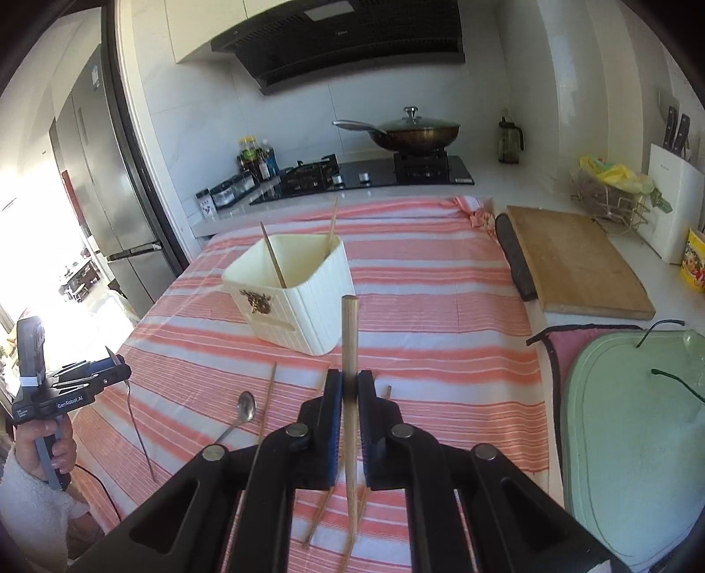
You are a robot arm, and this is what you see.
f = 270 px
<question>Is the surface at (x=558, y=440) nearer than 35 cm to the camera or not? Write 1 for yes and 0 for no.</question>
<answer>1</answer>
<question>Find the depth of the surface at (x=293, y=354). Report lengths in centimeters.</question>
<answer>about 38.9 cm</answer>
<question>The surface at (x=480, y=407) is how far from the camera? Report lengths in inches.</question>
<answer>about 10.5 in</answer>
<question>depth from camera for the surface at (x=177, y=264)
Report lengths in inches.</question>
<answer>about 37.2 in</answer>
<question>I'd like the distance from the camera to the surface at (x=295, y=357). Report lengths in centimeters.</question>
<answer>about 38.4 cm</answer>
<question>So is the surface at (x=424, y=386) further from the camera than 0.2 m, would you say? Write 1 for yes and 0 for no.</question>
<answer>1</answer>
